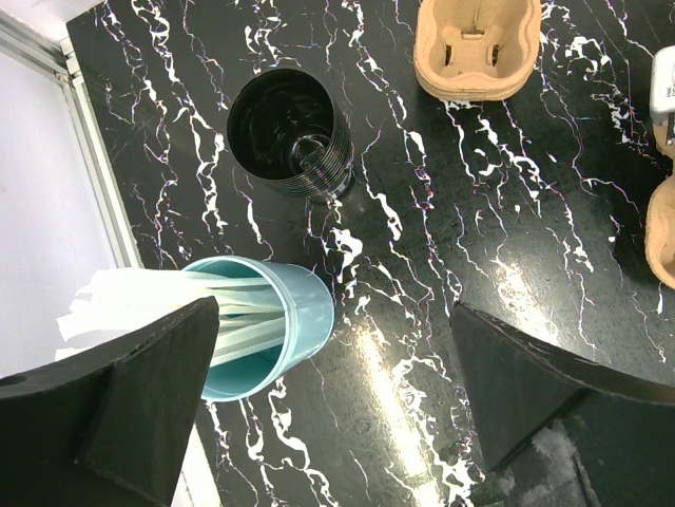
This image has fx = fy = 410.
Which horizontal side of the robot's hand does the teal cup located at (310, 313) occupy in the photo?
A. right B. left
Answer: B
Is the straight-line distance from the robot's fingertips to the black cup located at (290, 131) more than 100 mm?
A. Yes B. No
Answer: A
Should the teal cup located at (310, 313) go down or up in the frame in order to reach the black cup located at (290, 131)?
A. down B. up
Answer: B
